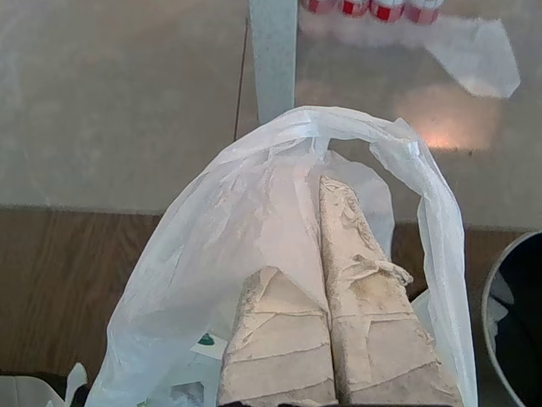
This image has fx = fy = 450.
pixel 439,25 vs pixel 115,154 farther ... Pixel 439,25.
farther target (pixel 93,310, pixel 449,60) ... Pixel 449,60.
farther from viewpoint pixel 52,220 vs pixel 176,49 ... Pixel 176,49.
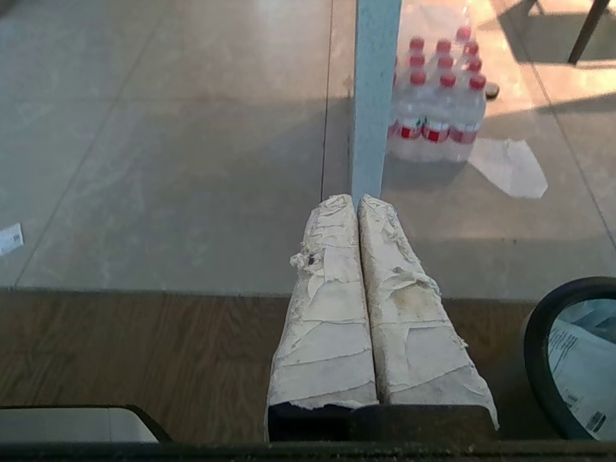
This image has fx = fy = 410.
the steel bin near 534,333 vs the flat white scrap near 510,168 farther ... The flat white scrap.
farther target (pixel 56,181, the trash bag near 606,371) ... Pixel 56,181.
farther from viewpoint pixel 155,249 vs pixel 237,146 ... Pixel 237,146.
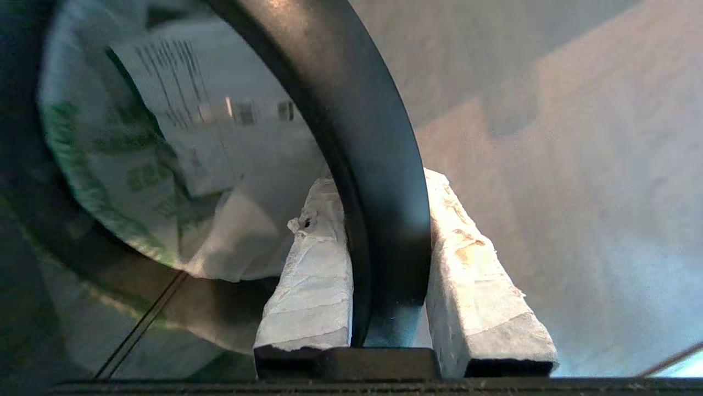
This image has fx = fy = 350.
farther target (pixel 643,247, pixel 625,91) ... Pixel 643,247.
